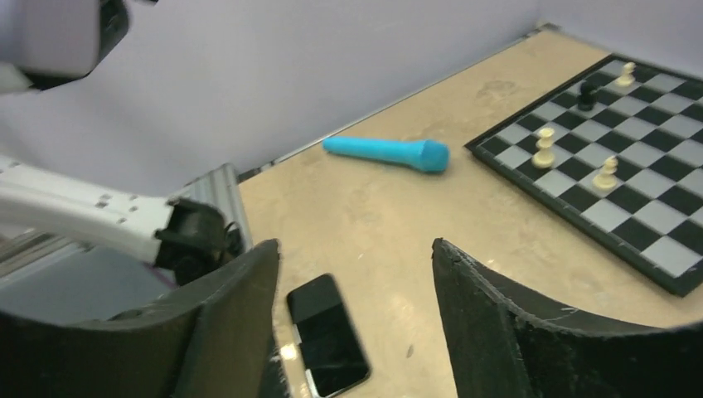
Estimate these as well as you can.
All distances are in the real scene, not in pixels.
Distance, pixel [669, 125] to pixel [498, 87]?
10.4 inches.

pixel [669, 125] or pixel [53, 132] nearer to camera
Pixel [669, 125].

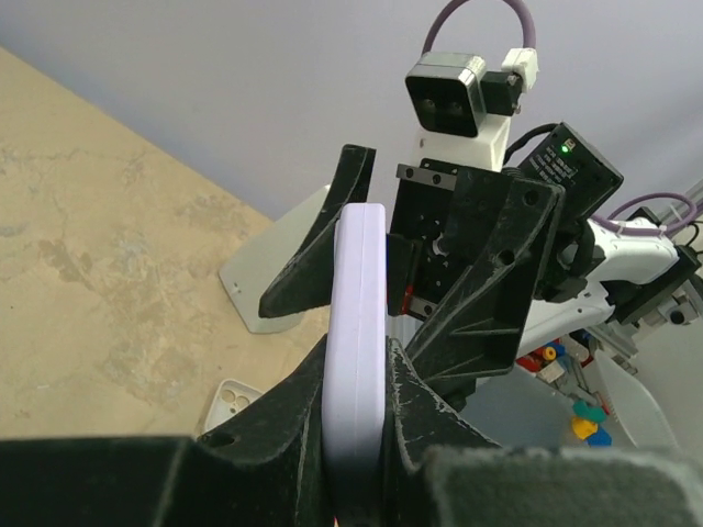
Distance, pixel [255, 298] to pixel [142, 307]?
5.0 inches.

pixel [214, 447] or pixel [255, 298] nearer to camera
Pixel [214, 447].

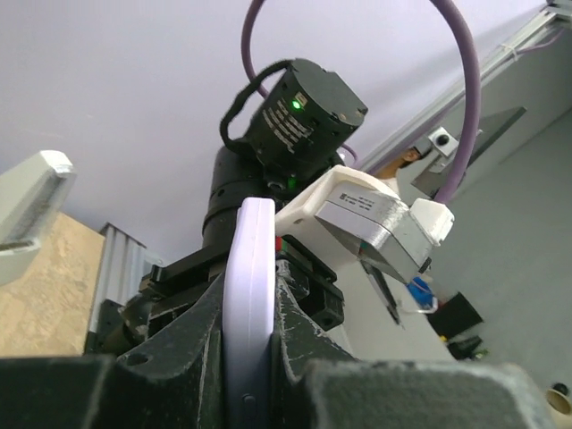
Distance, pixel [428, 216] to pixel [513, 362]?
105.3 inches.

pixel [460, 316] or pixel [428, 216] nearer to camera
Pixel [428, 216].

